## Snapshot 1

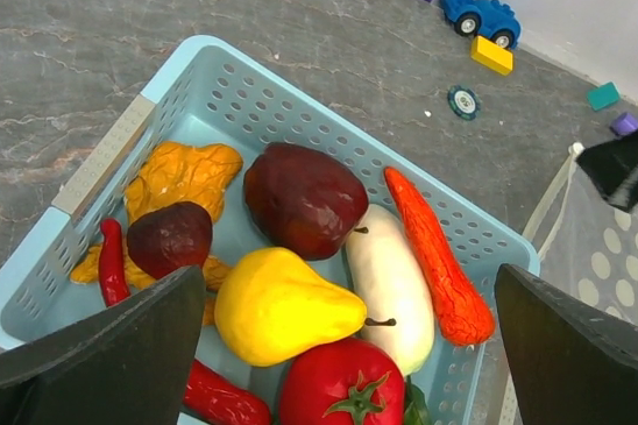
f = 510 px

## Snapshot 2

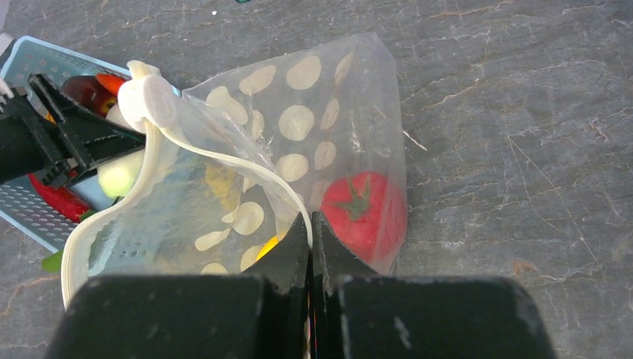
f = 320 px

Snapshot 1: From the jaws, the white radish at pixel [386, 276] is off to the right as seen in the photo.
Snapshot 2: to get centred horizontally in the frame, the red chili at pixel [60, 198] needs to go right.
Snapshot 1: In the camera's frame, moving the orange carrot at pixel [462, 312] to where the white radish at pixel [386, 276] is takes 5.3cm to the left, 2.5cm up and 0.1cm forward.
